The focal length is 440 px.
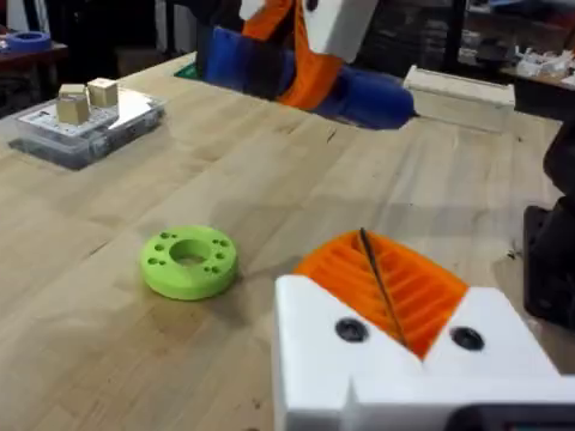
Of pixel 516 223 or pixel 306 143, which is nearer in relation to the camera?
pixel 516 223

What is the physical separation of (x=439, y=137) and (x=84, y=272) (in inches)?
23.19

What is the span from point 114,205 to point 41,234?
0.265 feet

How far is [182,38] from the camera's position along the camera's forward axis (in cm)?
218.6

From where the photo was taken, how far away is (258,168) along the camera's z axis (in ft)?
1.89

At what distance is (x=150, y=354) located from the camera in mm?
319

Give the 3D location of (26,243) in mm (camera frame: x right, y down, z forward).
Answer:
(-248, 27, 398)

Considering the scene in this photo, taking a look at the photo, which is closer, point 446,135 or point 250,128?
point 250,128

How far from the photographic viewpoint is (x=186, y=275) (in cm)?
36.3

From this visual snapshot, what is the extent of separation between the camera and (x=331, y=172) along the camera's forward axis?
23.26 inches

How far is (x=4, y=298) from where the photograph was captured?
1.120ft

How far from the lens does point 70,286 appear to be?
1.188 ft

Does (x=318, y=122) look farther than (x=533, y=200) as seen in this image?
Yes

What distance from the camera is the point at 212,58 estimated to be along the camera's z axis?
255mm

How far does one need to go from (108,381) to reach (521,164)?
2.121ft

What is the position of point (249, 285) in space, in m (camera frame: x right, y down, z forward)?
(-0.035, 0.064, 0.393)

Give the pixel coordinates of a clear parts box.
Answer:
[88,120]

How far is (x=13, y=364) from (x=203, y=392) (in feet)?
0.45
